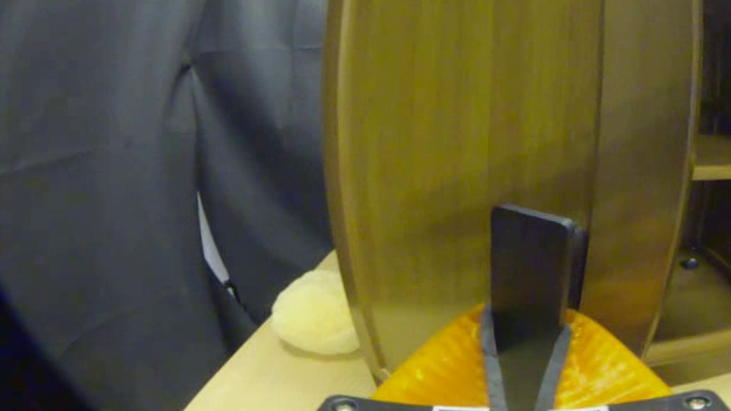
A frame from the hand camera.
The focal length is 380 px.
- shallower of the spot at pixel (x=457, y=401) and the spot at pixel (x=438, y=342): the spot at pixel (x=457, y=401)
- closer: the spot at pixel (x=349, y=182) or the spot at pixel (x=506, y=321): the spot at pixel (x=506, y=321)
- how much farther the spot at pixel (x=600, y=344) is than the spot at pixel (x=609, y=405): 1 inch
